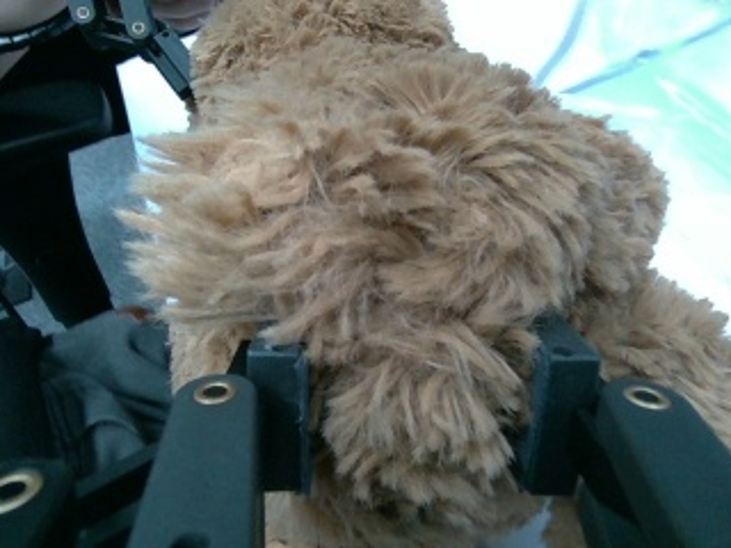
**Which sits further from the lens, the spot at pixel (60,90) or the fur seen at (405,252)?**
spot at pixel (60,90)

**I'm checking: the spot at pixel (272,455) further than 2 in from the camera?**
Yes.

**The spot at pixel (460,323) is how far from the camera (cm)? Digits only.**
8.0

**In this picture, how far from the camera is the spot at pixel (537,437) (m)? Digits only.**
0.079

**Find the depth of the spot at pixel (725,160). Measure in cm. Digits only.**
33.1

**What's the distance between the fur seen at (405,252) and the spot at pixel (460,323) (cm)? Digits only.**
1.4

